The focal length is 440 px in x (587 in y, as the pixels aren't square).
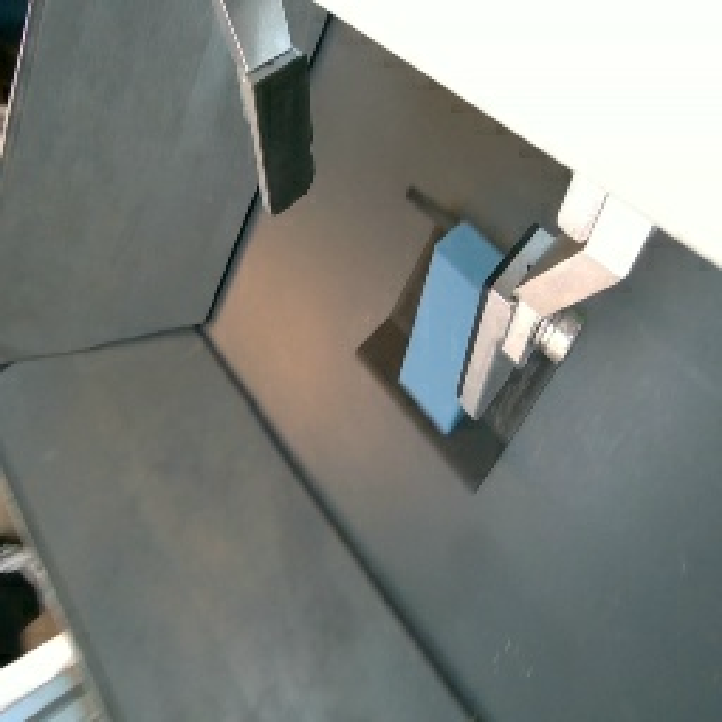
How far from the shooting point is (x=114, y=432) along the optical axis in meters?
0.43

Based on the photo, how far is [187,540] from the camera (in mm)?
391

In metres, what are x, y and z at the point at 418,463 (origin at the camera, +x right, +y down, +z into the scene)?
(0.055, 0.064, 0.365)

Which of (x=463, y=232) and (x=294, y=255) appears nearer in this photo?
(x=463, y=232)

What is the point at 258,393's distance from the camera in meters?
0.45

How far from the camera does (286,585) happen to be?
378mm

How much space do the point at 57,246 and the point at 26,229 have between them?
2.8cm

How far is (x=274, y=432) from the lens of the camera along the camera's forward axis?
43.9cm

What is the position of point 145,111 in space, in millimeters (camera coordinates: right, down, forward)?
(-186, -168, 392)

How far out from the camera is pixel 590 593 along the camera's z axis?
30.5 cm

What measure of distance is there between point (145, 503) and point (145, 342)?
0.450 feet

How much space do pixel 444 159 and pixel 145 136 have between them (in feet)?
0.89

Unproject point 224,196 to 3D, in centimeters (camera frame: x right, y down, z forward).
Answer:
(-12.4, -12.0, 42.4)

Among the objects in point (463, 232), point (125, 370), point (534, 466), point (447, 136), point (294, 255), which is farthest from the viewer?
point (125, 370)

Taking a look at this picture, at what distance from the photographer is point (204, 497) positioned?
1.335ft

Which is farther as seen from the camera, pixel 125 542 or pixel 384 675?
pixel 125 542

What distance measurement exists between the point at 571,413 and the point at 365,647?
0.21 meters

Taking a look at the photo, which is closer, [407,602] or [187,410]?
[407,602]

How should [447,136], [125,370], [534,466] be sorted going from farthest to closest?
[125,370]
[447,136]
[534,466]

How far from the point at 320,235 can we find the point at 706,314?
28.8cm

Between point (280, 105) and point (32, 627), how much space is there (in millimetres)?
736

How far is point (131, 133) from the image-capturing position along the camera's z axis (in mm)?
398

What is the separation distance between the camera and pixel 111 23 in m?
0.37
